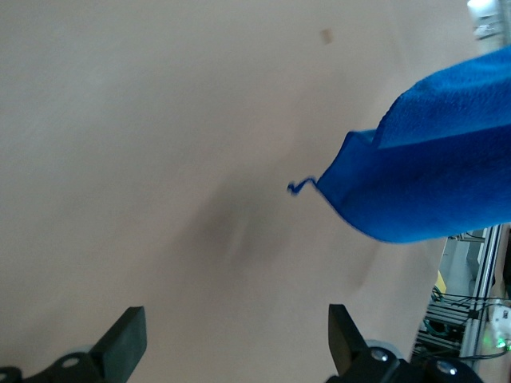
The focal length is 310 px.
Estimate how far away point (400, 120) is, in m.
0.229
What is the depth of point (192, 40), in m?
0.355
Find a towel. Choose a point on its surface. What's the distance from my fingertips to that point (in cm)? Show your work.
Where the fingertips would meet: at (238, 311), depth ~ 16.4 cm
Towel: at (425, 175), depth ~ 23.2 cm
Ahead = object depth - fingertip depth = 23.2 - 16.4 = 6.8 cm
Right of the fingertips ~ 13.6 cm
Down from the fingertips ~ -7.7 cm
Total distance = sqrt(ahead**2 + right**2 + down**2) = sqrt(6.8**2 + 13.6**2 + (-7.7)**2) = 17.0 cm
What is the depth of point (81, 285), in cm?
27.3
